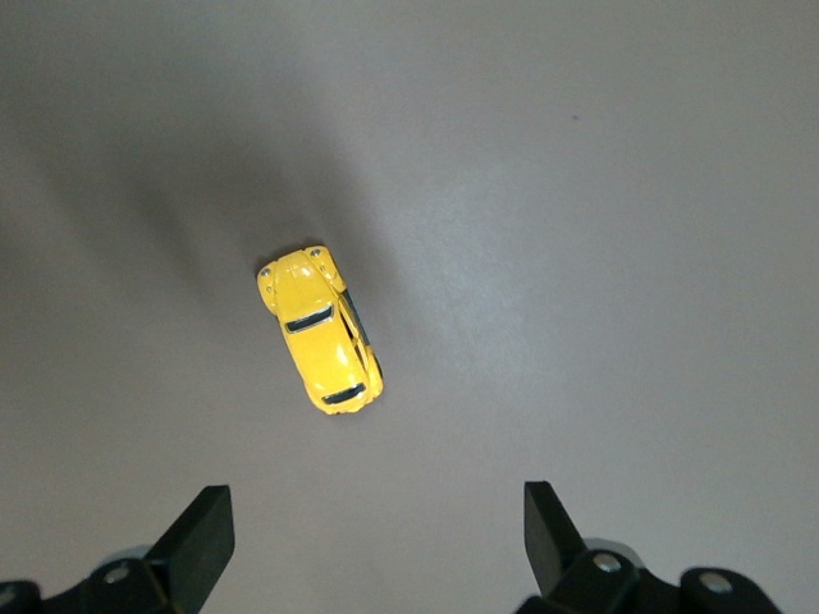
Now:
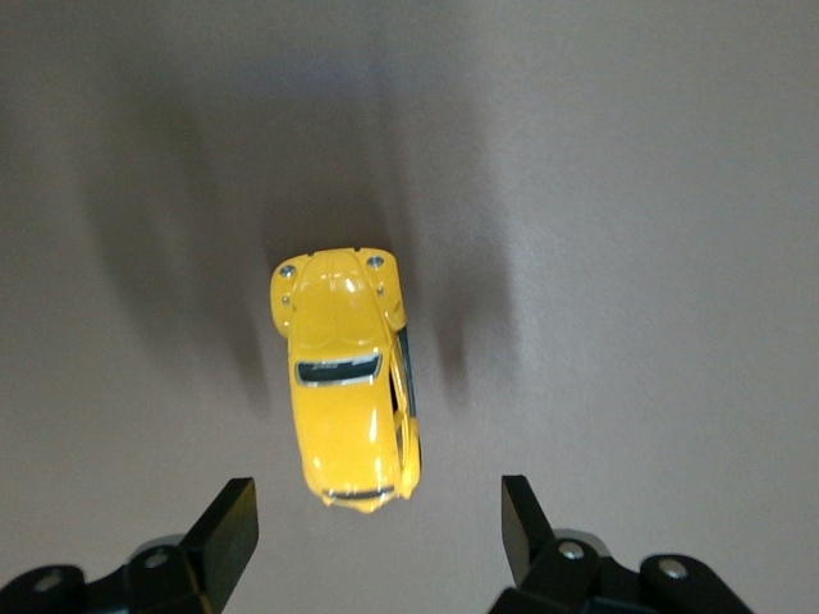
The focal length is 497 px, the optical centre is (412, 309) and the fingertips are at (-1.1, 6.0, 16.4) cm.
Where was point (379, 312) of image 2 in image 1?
[326, 282]
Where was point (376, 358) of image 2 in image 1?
[330, 307]
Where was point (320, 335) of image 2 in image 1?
[294, 303]
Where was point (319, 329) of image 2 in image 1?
[293, 300]
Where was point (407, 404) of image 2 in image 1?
[359, 334]
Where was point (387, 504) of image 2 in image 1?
[367, 406]
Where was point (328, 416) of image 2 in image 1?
[311, 347]
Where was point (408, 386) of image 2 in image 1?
[359, 325]
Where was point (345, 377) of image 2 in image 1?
[315, 321]
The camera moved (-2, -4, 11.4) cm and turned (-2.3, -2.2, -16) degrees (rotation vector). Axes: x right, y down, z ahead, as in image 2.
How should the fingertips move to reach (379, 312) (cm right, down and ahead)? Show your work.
In image 1: (326, 282)
Lens distortion: small
Without the rotation = (326, 282) rotated by (2.3, 2.2, 16) degrees = (358, 242)
Parallax in y = 242 − 312 = -70 px
Pixels from centre = 242 − 309 = -67 px
Depth = (focal length × move down − pixels from centre × move ahead) ÷ parallax = (497 × (-4) − (-67) × 11.4) ÷ (-70) = (-1988 − (-763.8)) ÷ (-70) = -1224.2 ÷ (-70) = 17.5 cm
Right of the camera = (x − centre x) × depth ÷ focal length = (379 − 412) × 17.5 ÷ 497 = -1.2 cm
Down from the camera = (y − centre y) × depth ÷ focal length = (312 − 309) × 17.5 ÷ 497 = 0.1 cm
Offset = (right, down, depth) − fingertips = (-1.2, 0.1, 17.5) − (-1.1, 6.0, 16.4) = (-0.1, -5.9, 1.1) cm
Between the fingers? no
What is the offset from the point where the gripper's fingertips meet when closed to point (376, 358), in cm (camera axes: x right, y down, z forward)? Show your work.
In image 1: (330, 307)
Lens distortion: small
Without the rotation = (330, 307) rotated by (2.3, 2.2, 16) degrees = (356, 268)
Parallax in y = 268 − 358 = -90 px
Pixels from centre = 268 − 309 = -41 px
Depth = (focal length × move down − pixels from centre × move ahead) ÷ parallax = (497 × (-4) − (-41) × 11.4) ÷ (-90) = (-1988 − (-467.4)) ÷ (-90) = -1520.6 ÷ (-90) = 16.9 cm
Right of the camera = (x − centre x) × depth ÷ focal length = (376 − 412) × 16.9 ÷ 497 = -1.2 cm
Down from the camera = (y − centre y) × depth ÷ focal length = (358 − 309) × 16.9 ÷ 497 = 1.7 cm
Offset = (right, down, depth) − fingertips = (-1.2, 1.7, 16.9) − (-1.1, 6.0, 16.4) = (-0.1, -4.3, 0.5) cm
Between the fingers? no
